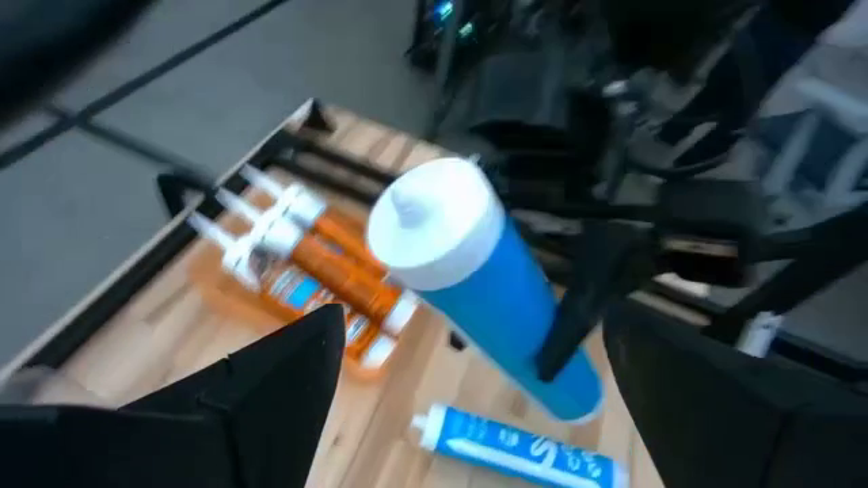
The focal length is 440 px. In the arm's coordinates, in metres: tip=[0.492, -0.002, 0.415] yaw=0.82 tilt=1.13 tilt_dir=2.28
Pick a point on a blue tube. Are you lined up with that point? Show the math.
Blue tube: pixel (495, 446)
Spot straight below the gripper: below the picture
Error right in the picture ~ 0.125 m
Error up in the picture ~ 0.103 m
Picture right, in the arm's axes = (cos(yaw), sin(yaw)) = (cos(0.82), sin(0.82)) = (0.682, 0.731)
Picture up, in the arm's axes = (-sin(yaw), cos(yaw)) = (-0.731, 0.682)
Move = error right * picture right + error up * picture up = 0.125 * (0.682, 0.731) + 0.103 * (-0.731, 0.682) = (0.010, 0.162) m
Goal = tip + move = (0.492, -0.002) + (0.010, 0.162) = (0.502, 0.160) m
Distance to move = sqrt(0.010**2 + 0.162**2) = 0.162 m
Lined up (within 0.02 m)? 0.162 >= 0.02, so no
